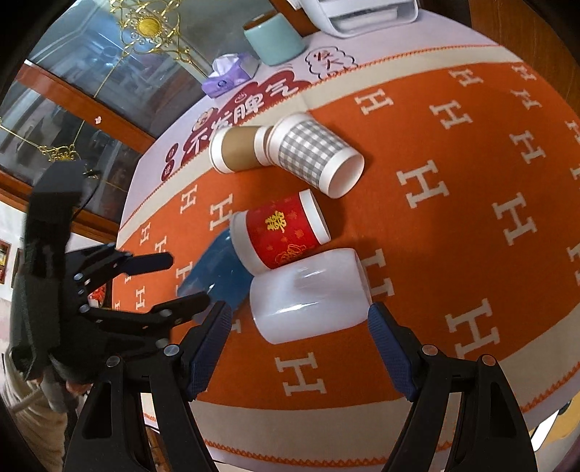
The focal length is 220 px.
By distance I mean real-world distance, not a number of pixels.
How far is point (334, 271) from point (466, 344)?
14.1 cm

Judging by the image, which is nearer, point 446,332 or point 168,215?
point 446,332

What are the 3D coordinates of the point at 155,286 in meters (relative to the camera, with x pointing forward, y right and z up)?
(0.356, -0.275, -0.069)

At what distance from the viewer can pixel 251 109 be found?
37.1 centimetres

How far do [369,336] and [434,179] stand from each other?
0.169 m

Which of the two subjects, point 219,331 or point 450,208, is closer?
point 219,331

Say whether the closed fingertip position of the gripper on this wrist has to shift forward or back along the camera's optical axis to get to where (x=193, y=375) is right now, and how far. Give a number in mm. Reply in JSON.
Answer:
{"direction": "back", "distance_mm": 63}

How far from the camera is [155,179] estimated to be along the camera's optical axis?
49.2cm

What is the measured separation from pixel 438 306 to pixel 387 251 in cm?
7.1

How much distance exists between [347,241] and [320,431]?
0.204 meters

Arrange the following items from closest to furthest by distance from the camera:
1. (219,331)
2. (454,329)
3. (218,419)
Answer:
(219,331)
(454,329)
(218,419)

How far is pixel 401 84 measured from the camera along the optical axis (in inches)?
9.32

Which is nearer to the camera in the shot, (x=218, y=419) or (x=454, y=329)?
(x=454, y=329)

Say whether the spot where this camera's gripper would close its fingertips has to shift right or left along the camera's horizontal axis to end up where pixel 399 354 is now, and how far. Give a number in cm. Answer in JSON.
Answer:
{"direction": "right", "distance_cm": 4.0}

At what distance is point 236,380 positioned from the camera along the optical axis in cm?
23.3

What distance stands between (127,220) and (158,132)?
0.361m

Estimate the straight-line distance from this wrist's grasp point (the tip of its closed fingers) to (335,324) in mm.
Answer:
49

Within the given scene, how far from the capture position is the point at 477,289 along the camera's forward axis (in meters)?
0.151

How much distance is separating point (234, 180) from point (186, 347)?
29.1 cm

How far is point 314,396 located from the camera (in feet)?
0.625

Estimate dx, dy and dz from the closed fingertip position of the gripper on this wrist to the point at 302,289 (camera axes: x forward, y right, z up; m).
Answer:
(0.039, 0.001, 0.006)

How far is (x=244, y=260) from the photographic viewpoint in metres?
0.196

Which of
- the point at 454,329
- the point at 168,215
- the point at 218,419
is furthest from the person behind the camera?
the point at 168,215

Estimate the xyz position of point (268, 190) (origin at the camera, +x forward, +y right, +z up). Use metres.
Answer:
(0.284, -0.041, 0.079)

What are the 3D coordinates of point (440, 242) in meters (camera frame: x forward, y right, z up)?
(0.178, 0.131, 0.007)

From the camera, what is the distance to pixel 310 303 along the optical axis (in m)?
0.164

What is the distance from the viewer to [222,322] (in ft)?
0.344
